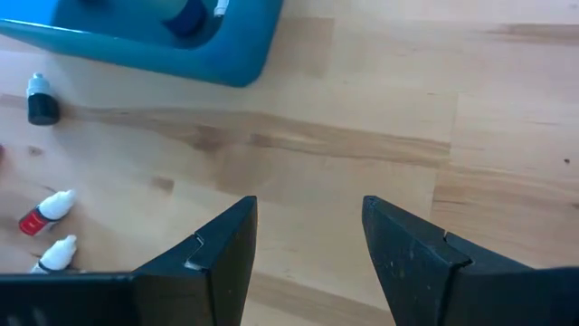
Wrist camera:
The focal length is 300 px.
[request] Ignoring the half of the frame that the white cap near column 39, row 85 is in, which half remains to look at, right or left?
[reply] Right.
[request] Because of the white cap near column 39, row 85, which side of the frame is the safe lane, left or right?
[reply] Right.
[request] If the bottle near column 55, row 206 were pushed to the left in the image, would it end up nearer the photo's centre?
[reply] No.
